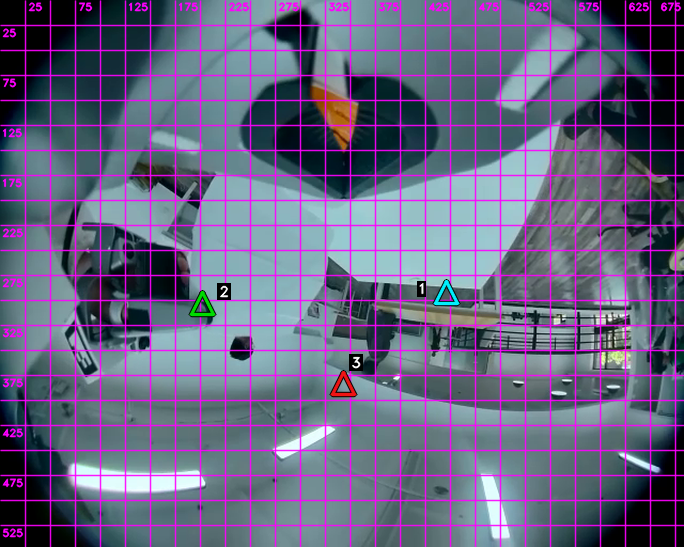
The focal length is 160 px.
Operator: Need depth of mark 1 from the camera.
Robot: 2.50 m
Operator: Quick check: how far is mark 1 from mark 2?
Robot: 3.02 m
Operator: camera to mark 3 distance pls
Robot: 3.07 m
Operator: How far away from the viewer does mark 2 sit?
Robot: 0.11 m
